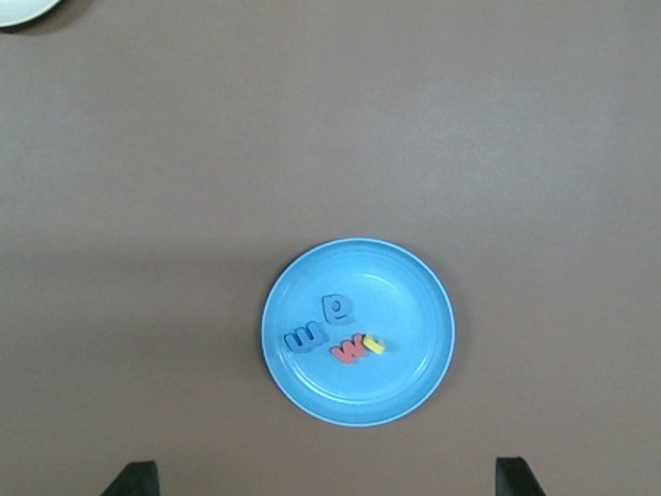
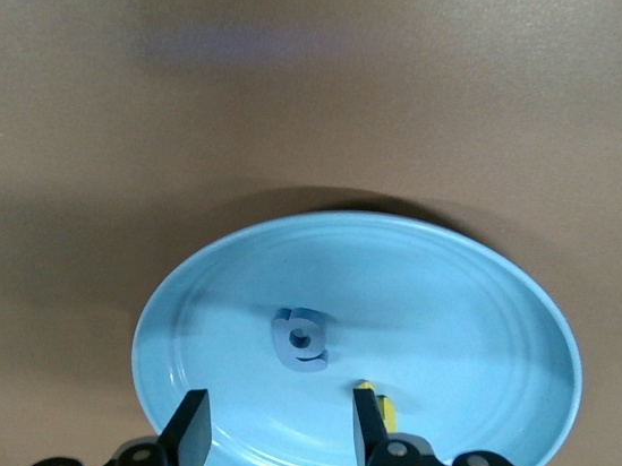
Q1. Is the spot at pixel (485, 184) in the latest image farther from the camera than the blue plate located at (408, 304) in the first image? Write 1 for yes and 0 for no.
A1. 0

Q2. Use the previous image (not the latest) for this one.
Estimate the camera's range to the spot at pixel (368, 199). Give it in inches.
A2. approximately 23.2 inches

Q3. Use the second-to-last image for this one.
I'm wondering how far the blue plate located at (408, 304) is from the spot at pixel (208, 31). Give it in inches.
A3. approximately 13.5 inches

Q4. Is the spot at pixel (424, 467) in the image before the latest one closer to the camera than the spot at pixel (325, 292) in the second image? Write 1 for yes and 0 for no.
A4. 0

